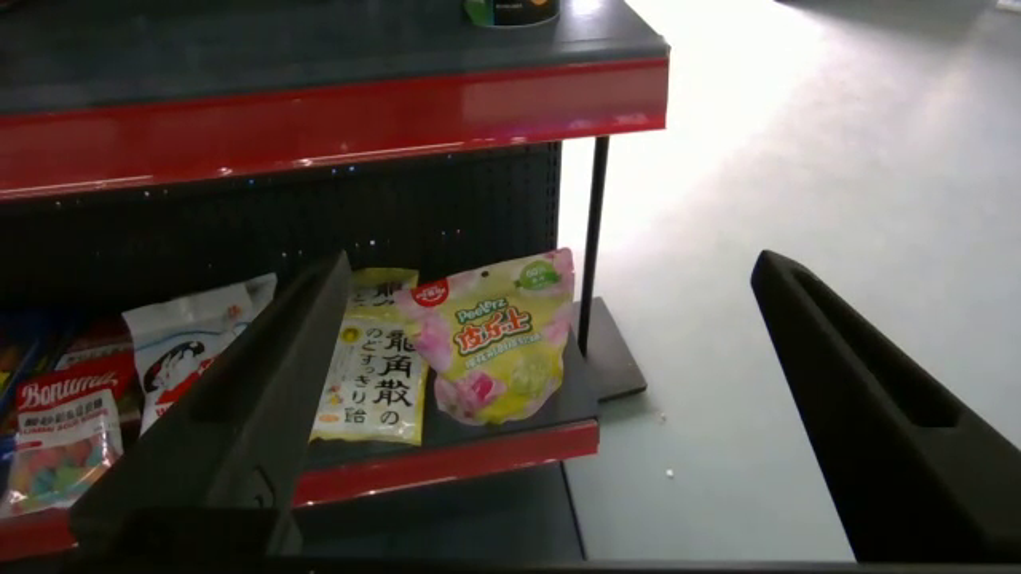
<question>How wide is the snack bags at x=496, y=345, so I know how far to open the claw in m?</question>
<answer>About 0.155 m across.</answer>
